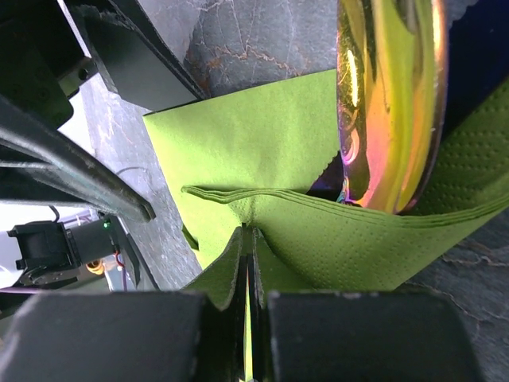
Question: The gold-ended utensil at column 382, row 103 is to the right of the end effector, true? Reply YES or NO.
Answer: YES

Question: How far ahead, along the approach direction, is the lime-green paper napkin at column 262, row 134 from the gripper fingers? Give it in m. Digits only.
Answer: 0.016

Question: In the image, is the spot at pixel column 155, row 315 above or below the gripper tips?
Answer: below

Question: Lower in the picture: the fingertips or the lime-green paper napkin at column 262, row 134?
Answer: the fingertips

